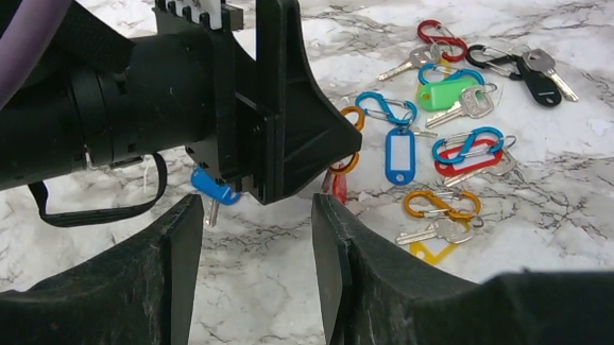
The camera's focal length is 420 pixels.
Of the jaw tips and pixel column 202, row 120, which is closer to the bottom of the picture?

the jaw tips

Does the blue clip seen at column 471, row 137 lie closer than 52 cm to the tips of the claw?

yes

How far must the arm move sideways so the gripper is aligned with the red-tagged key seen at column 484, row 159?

right: 16.2 cm

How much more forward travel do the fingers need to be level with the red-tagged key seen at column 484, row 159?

around 10.6 cm

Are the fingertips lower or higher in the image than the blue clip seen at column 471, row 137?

lower

